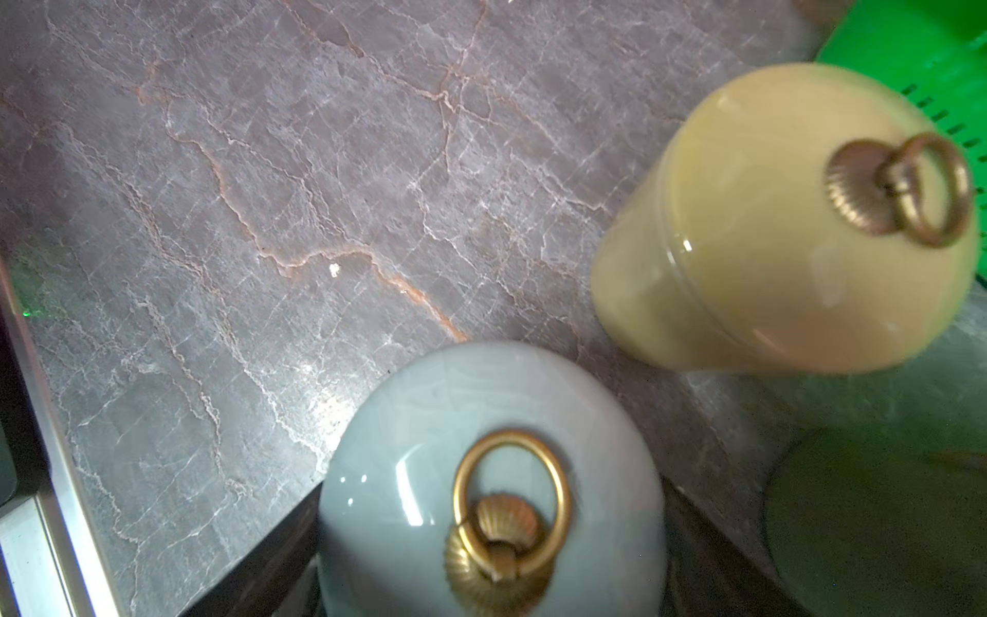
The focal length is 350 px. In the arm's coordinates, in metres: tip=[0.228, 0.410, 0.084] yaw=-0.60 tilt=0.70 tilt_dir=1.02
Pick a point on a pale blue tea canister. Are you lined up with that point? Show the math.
Pale blue tea canister: at (480, 479)
Spot straight below the gripper: (489, 500)
Gap right in the image ≈ -0.001 m
Gap up in the image ≈ 0.012 m
Image right, in the arm's axes = (cos(yaw), sin(yaw)) = (cos(-0.60), sin(-0.60)) = (0.825, -0.565)
Image up, in the arm's axes = (-sin(yaw), cos(yaw)) = (0.565, 0.825)
Move = gap right × image right + gap up × image up = -0.001 × (0.825, -0.565) + 0.012 × (0.565, 0.825) = (0.006, 0.010) m
New position = tip + move = (0.228, 0.410) + (0.006, 0.010) = (0.234, 0.420) m
Distance to move = √(0.006² + 0.010²) = 0.012 m
Lined up (within 0.02 m)? 0.012 < 0.02, so yes
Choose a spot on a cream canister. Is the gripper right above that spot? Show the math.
Cream canister: at (774, 240)
Spot straight below the gripper: (489, 500)
Gap right in the image ≈ 0.068 m
Gap up in the image ≈ 0.060 m
Image right, in the arm's axes = (cos(yaw), sin(yaw)) = (cos(-0.60), sin(-0.60)) = (0.825, -0.565)
Image up, in the arm's axes = (-sin(yaw), cos(yaw)) = (0.565, 0.825)
Move = gap right × image right + gap up × image up = 0.068 × (0.825, -0.565) + 0.060 × (0.565, 0.825) = (0.090, 0.011) m
New position = tip + move = (0.228, 0.410) + (0.090, 0.011) = (0.318, 0.421) m
Distance to move = √(0.090² + 0.011²) = 0.091 m
Lined up (within 0.02 m)? 0.091 ≥ 0.02, so no
